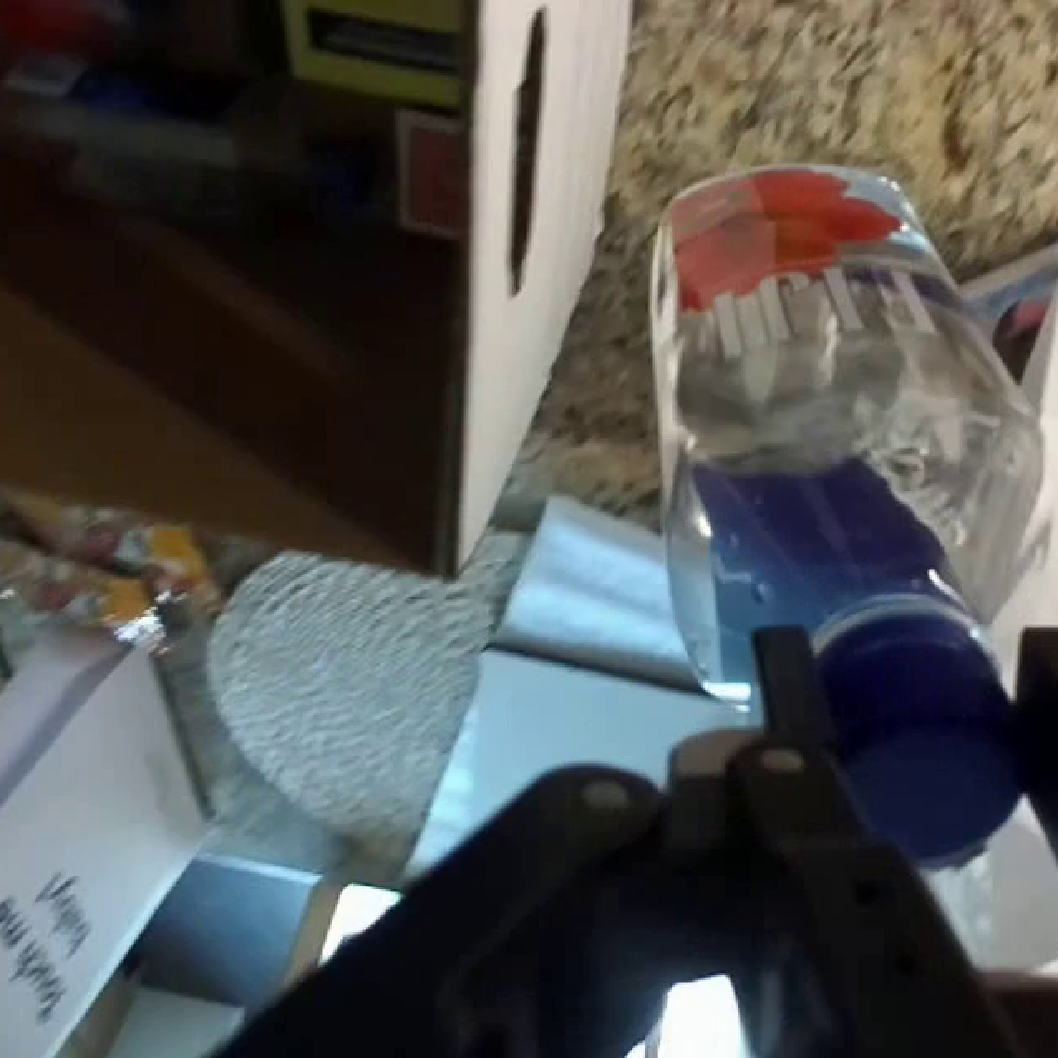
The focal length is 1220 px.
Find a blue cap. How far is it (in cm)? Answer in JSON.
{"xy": [922, 715], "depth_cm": 16.2}
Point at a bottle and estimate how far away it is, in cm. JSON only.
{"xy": [849, 428], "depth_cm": 22.0}
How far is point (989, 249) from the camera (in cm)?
62.0
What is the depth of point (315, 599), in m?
0.888
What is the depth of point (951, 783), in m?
0.162
